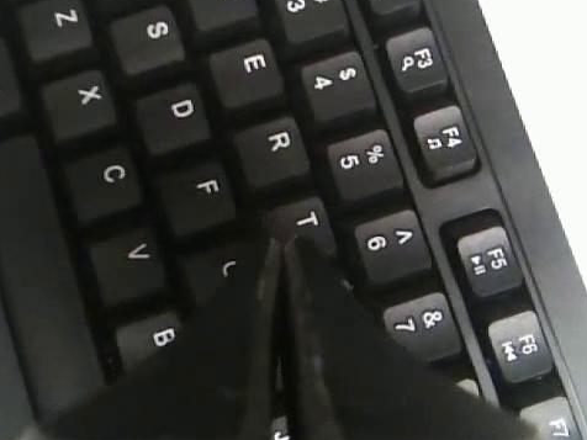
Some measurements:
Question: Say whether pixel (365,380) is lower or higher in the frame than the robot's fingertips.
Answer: lower

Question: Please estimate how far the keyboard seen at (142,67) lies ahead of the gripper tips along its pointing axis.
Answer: approx. 0.035m

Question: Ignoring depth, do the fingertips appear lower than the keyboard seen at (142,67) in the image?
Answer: yes

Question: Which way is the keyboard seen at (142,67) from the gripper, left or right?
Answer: left

